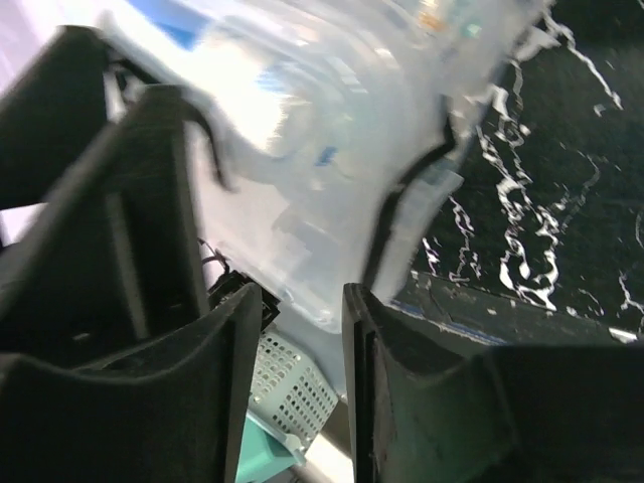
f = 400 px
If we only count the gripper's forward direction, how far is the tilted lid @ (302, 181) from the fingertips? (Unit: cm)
2.7 centimetres

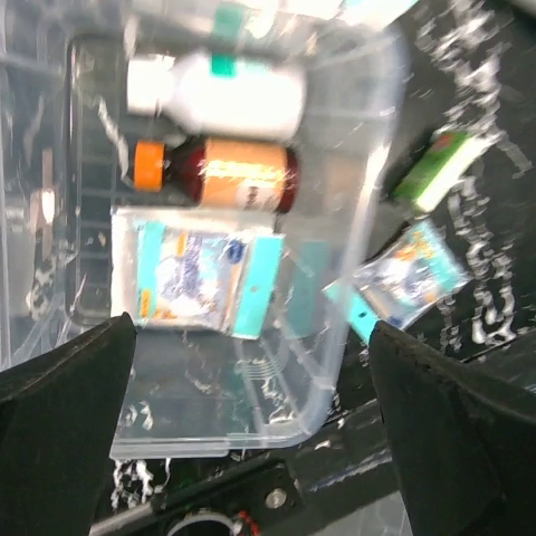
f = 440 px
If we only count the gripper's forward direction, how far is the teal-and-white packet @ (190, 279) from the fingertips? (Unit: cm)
9.7 centimetres

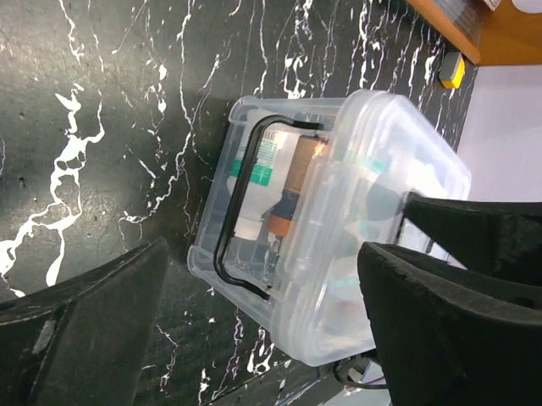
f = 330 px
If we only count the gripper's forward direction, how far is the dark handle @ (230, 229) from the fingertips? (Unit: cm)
3.7 centimetres

